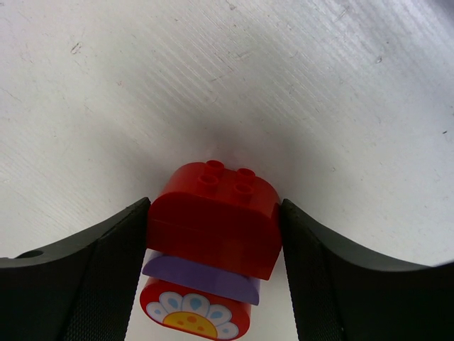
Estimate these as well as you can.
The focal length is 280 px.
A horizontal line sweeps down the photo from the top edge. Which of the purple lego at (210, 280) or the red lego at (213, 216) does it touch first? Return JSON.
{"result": "the red lego"}

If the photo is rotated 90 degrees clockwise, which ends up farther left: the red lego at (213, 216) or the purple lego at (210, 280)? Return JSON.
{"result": "the purple lego"}

